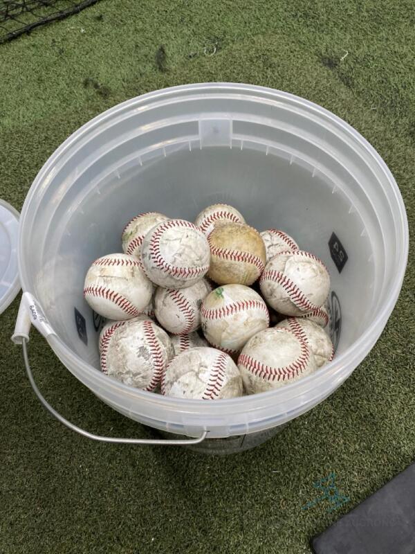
**Question:** Looking at the picture, what's the actual width of the pile of baseballs at (x=208, y=306)? Reply in plain English.
**Answer:** For the pile of baseballs at (x=208, y=306), the width is 0.230 meters.

**Question:** Looking at the picture, what's the actual width of the bucket rim at (x=283, y=390)? Reply in plain English.
**Answer:** For the bucket rim at (x=283, y=390), the width is 0.291 meters.

**Question:** Work out how long the baseball at (x=202, y=375) is. Reply in plain English.
**Answer:** Along its longest axis, the baseball at (x=202, y=375) measures 0.067 meters.

**Question:** Of the pile of baseballs at (x=208, y=306) and the bucket rim at (x=283, y=390), which one is farther from the camera? Reply in plain English.
**Answer:** Of the bucket rim at (x=283, y=390) and the pile of baseballs at (x=208, y=306), the one sitting further away is the pile of baseballs.

